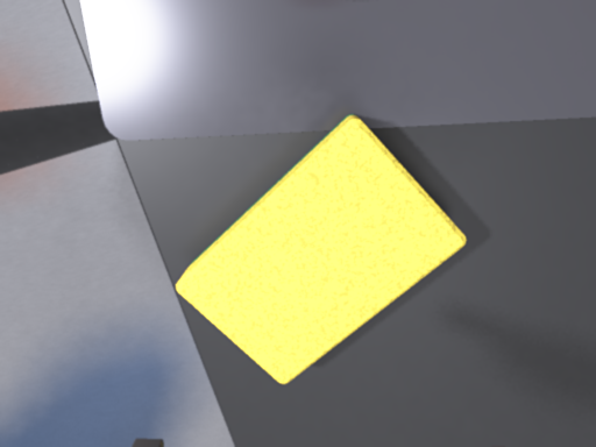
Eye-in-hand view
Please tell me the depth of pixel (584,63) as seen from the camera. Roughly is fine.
About 188 mm.
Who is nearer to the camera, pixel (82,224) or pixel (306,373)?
Pixel (306,373).
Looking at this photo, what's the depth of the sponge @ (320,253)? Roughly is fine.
About 193 mm.
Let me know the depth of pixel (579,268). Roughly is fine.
About 217 mm.
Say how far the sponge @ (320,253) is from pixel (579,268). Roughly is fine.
About 130 mm.
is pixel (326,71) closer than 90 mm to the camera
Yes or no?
No.
